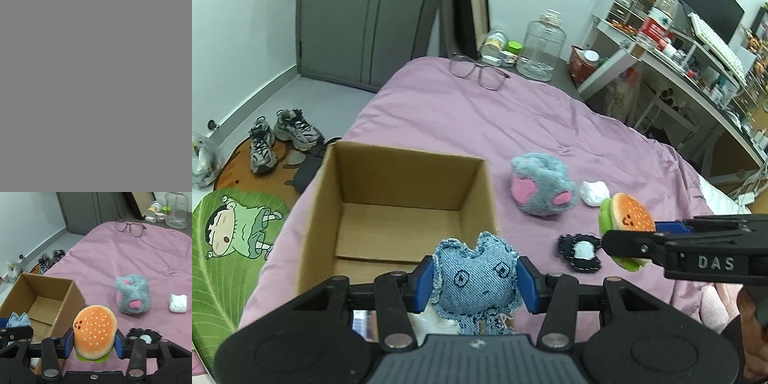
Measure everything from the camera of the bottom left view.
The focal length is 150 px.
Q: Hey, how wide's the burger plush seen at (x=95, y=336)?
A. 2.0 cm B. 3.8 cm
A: B
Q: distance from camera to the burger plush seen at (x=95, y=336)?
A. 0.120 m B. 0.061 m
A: A
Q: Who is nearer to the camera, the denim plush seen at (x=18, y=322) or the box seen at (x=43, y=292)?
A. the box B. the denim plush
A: B
